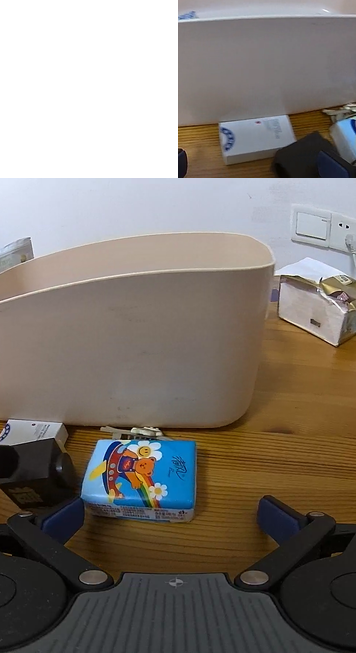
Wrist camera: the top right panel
- I want the depth gap: how far behind the black block at (295, 164) is the spot at pixel (348, 153)? Answer in inches.
- 1 inch
- Distance of the white flat carton at (255, 138) relative to the black block at (295, 164)? Answer in inches.
- 2 inches
- Could you estimate how far the white flat carton at (255, 138) is from the camera? Answer in inches.
- 7 inches
- I need the actual distance from the spot at pixel (200, 0) to the spot at pixel (348, 153), not the on-screen one. Answer in inches.
- 10 inches
